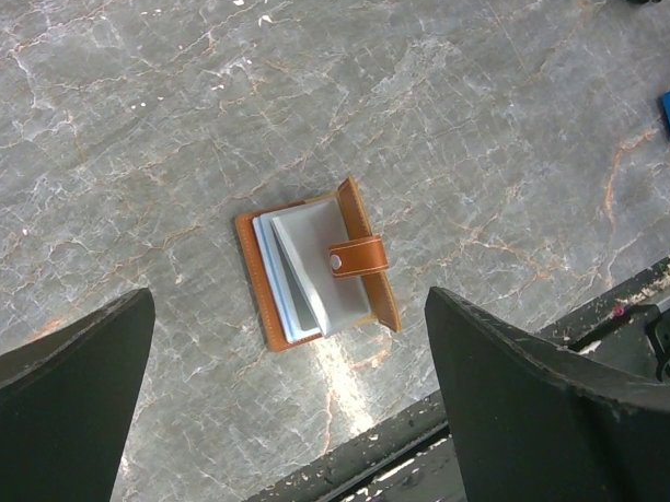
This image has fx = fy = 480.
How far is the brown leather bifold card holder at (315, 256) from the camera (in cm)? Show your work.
Physical span: about 9.8 cm
Edges: (300, 201), (335, 331)
Apparent span = sqrt((335 - 300)^2 + (331 - 201)^2) = 135 px
Distance from the camera = focal length * physical span / apparent span = 480 * 9.8 / 135 = 34.8 cm
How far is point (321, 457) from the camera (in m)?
0.35
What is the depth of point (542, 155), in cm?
43.6
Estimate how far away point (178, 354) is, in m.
0.33
